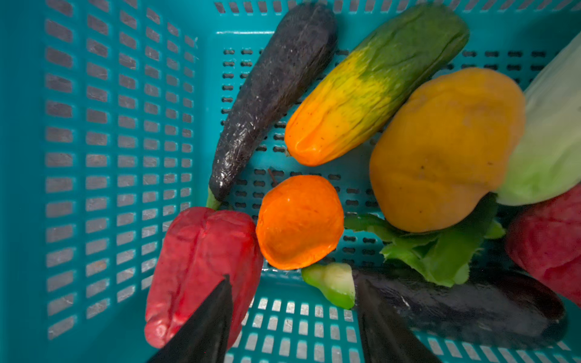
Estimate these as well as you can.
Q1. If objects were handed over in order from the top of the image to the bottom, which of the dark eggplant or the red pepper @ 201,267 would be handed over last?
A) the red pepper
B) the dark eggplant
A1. A

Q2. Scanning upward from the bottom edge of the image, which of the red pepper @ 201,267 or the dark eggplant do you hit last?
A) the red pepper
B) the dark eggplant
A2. B

